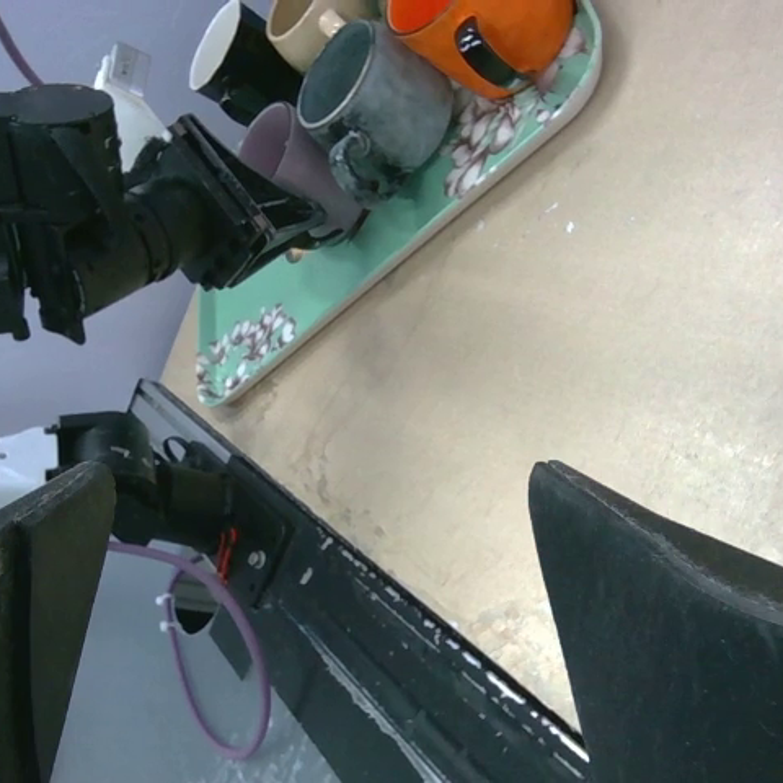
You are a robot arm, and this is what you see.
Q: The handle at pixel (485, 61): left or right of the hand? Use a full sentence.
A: The handle at pixel (485, 61) lies to the gripper's right.
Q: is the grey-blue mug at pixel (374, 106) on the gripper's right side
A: Yes
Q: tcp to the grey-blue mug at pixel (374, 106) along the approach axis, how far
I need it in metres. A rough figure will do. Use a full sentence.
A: Counting only the direction the gripper points, the grey-blue mug at pixel (374, 106) is ahead of the jaw tips by 0.35 m.
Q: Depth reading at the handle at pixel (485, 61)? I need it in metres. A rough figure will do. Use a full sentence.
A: Along the camera's viewing axis, the handle at pixel (485, 61) is 0.39 m out.
